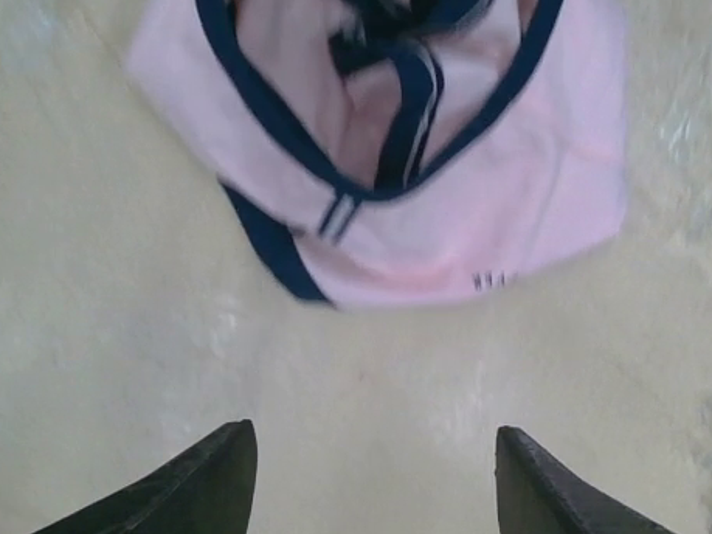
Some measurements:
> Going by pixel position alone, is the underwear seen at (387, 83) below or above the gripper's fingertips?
Above.
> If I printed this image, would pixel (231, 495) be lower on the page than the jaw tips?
Yes.
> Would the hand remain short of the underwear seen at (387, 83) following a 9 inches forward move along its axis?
No.
